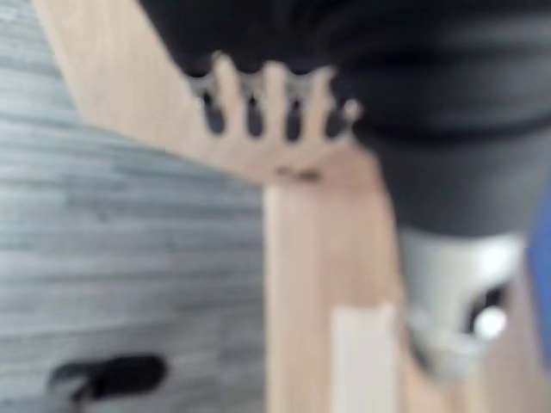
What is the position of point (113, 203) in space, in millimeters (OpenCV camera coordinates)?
(-329, -37, 525)

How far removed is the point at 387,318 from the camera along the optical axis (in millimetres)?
643

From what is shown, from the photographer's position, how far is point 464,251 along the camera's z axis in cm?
7.8

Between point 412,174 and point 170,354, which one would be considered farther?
point 170,354

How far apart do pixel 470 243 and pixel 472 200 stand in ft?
0.05

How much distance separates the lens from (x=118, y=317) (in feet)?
1.59

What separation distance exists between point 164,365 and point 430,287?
542mm

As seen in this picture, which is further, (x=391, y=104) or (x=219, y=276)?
(x=219, y=276)

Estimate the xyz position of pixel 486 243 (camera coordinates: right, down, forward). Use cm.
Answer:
(5.7, 0.6, 7.5)

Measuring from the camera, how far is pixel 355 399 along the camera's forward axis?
0.56 metres

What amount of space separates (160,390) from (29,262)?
0.31 metres

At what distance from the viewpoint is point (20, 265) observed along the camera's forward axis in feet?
1.46

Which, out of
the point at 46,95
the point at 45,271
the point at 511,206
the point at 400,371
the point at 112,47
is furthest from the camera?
the point at 400,371

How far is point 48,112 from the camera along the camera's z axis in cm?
51.4

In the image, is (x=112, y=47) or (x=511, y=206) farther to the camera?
(x=112, y=47)

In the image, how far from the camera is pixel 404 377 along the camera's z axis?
62.4cm

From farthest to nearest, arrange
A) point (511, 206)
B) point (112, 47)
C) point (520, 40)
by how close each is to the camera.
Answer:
point (112, 47), point (511, 206), point (520, 40)

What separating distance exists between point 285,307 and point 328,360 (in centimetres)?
14.0

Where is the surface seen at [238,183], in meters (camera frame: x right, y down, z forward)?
(-0.104, -0.093, 0.645)

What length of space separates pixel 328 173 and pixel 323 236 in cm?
14.3

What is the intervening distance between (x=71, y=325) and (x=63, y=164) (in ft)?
0.96

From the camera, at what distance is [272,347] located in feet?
1.87

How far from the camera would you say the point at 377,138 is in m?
0.07
